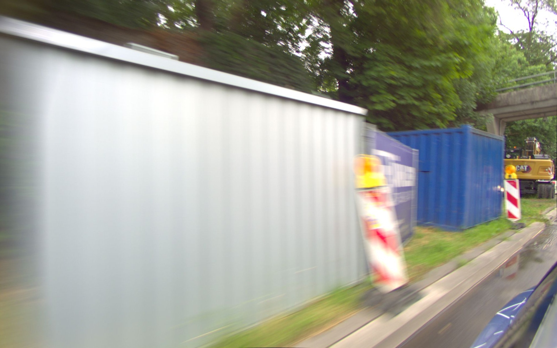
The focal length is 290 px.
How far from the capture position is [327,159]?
10.1 ft

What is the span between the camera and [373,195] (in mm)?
3209

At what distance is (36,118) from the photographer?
1554 mm

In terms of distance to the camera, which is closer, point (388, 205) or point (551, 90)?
point (388, 205)

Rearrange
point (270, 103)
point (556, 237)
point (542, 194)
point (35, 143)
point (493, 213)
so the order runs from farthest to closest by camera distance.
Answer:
point (542, 194) > point (493, 213) > point (556, 237) > point (270, 103) > point (35, 143)

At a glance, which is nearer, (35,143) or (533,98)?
(35,143)

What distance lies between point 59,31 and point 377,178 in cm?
334

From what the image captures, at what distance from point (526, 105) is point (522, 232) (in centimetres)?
1127

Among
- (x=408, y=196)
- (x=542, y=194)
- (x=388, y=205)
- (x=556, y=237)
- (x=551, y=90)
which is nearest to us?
(x=388, y=205)

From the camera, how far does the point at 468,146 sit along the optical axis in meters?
6.39

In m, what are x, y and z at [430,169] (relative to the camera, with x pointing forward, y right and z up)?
(7.01, 3.79, 0.03)

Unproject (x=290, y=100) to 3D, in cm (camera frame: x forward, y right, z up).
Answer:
(281, 15, 66)

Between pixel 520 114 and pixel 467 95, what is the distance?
4615 mm

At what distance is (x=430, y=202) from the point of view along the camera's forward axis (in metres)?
7.01

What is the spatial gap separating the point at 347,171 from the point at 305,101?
956 millimetres

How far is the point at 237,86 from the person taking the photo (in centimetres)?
240

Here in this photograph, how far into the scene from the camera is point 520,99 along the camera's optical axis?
14.4 metres

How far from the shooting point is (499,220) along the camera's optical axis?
7218 millimetres

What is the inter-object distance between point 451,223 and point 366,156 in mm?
4743

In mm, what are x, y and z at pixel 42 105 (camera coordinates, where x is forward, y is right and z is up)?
(1557, -1257, 338)

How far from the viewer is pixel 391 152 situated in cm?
425

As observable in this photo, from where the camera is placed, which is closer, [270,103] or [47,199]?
[47,199]

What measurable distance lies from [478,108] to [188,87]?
717 inches
